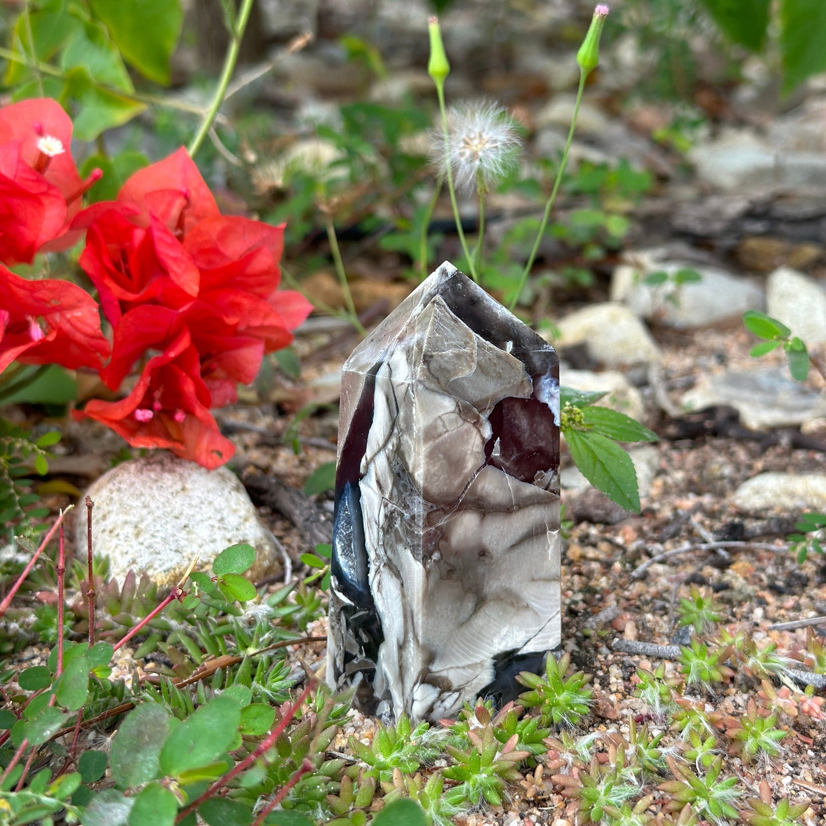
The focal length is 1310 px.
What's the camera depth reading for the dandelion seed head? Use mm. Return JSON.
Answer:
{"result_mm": 304}
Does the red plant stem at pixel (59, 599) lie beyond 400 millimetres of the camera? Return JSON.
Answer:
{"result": false}
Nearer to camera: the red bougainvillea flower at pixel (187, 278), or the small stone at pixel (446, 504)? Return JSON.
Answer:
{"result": "small stone"}
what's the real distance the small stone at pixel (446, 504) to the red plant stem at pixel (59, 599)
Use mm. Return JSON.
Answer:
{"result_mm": 78}
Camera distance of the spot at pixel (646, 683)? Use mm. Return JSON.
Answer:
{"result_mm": 282}
